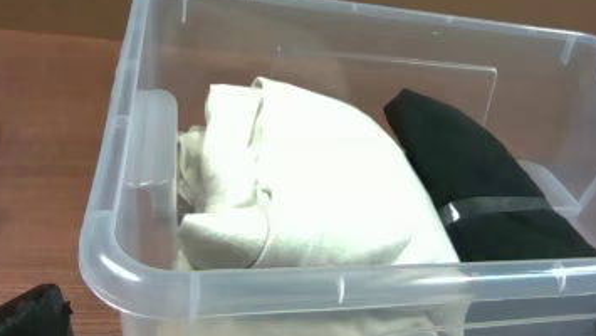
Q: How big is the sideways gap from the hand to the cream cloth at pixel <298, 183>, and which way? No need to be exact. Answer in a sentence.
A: To be in line with the cream cloth at pixel <298, 183>, the fingertips should slide 2 cm left.
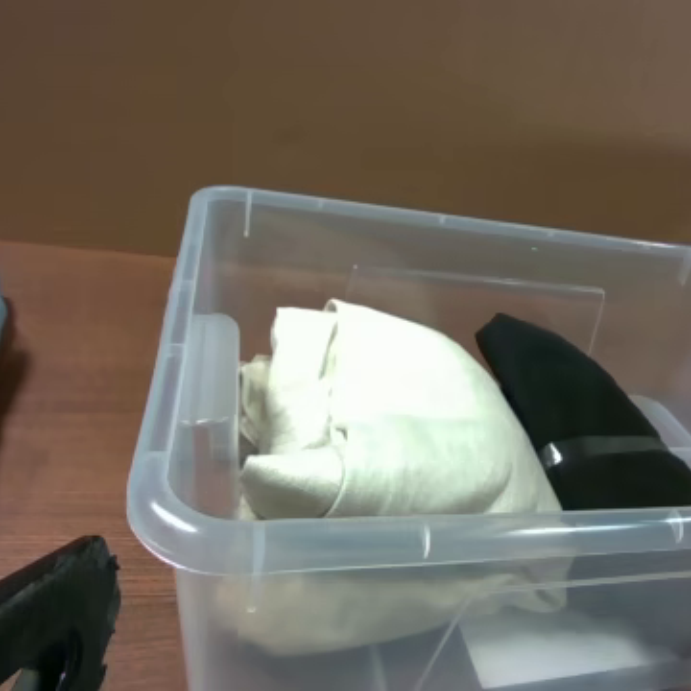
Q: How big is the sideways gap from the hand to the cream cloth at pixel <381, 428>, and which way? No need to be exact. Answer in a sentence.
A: To be in line with the cream cloth at pixel <381, 428>, the fingertips should slide 2 cm left.
